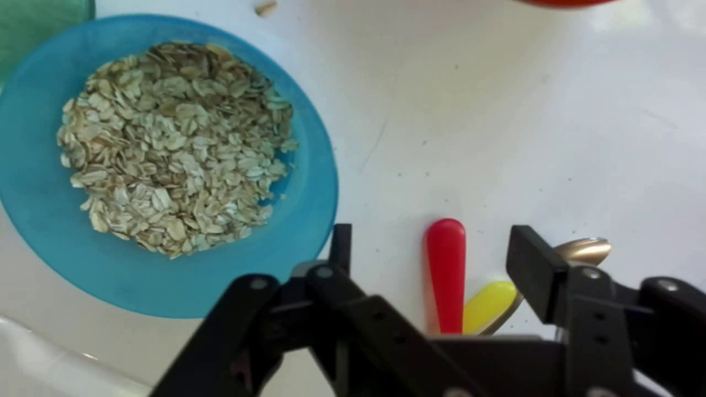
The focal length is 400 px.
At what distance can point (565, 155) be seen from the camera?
0.726ft

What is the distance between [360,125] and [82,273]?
0.129 m

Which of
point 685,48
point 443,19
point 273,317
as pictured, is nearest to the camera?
point 273,317

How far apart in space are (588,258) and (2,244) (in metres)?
0.323

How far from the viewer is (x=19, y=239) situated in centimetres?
20.3

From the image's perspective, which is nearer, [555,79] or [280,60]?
[280,60]

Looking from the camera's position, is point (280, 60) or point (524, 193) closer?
point (280, 60)

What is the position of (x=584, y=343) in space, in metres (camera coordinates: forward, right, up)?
(0.083, 0.047, -0.030)

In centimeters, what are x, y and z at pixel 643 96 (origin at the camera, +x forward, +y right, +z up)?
(21.4, 15.2, 5.5)

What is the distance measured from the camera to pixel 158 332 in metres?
0.238

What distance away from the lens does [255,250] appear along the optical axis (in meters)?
0.196

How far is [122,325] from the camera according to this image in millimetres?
232

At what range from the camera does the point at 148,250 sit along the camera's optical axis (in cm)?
17.0

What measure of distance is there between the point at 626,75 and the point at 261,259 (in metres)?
0.206

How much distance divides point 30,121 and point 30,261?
11.8 cm

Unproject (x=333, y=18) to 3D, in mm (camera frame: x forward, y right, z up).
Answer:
(178, -10, 80)

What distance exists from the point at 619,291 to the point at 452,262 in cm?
11.6

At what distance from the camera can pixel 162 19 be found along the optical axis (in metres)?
0.132

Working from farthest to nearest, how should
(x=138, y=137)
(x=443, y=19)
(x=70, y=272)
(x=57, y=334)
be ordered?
(x=57, y=334)
(x=443, y=19)
(x=138, y=137)
(x=70, y=272)

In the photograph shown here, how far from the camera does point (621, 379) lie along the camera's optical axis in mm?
73

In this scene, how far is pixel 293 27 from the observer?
0.577 feet

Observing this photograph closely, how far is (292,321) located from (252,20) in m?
0.128

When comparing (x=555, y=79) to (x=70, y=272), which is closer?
(x=70, y=272)
